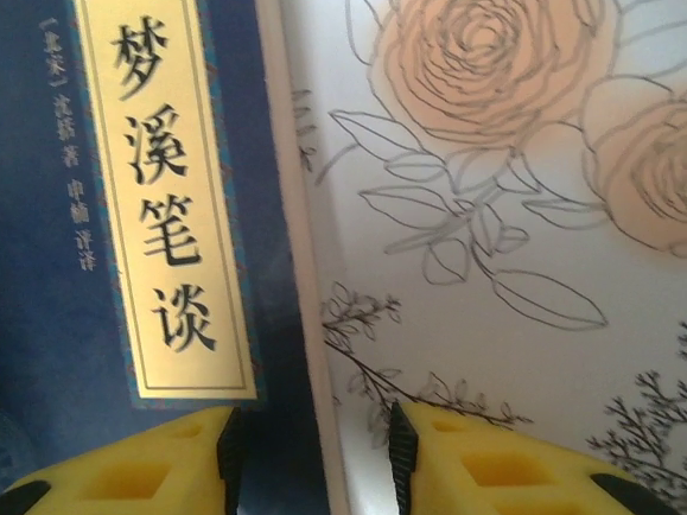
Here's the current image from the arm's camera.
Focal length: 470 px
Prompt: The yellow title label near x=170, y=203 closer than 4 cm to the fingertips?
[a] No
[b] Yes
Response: a

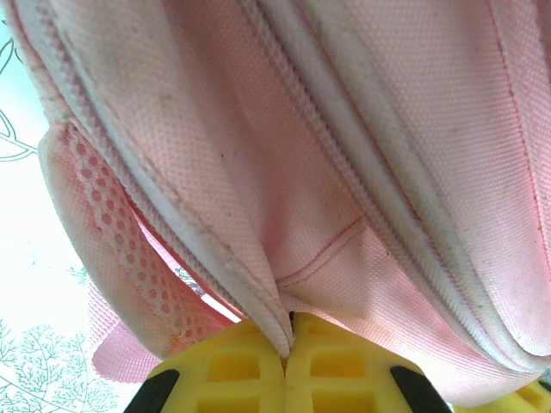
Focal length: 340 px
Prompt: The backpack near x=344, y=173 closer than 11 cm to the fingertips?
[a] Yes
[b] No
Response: a

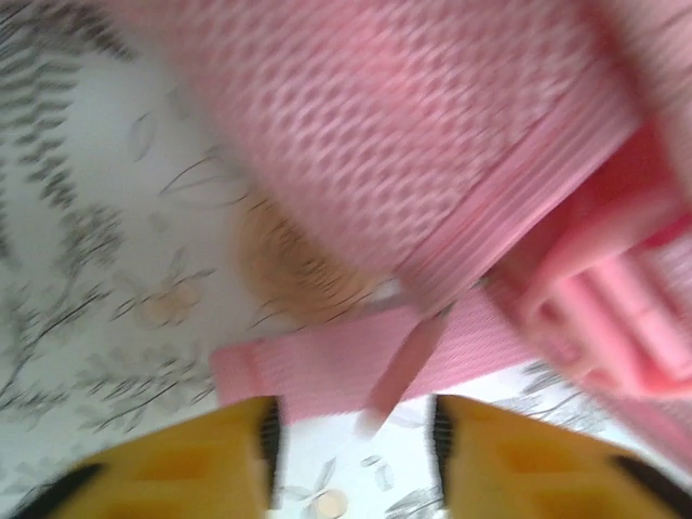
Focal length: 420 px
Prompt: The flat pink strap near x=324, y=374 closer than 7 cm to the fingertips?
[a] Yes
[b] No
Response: a

